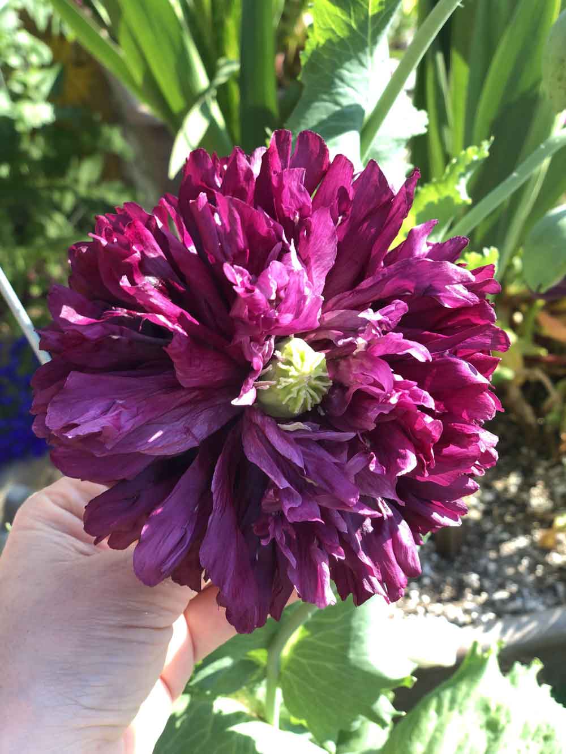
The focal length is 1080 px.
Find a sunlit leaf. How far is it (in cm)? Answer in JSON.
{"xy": [342, 670], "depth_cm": 34.2}
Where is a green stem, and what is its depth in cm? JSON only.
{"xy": [276, 658], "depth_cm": 33.6}
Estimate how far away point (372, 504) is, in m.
0.242
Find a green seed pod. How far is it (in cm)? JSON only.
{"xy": [294, 380], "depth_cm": 24.3}
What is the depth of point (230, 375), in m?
0.246
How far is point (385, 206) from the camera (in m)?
0.246
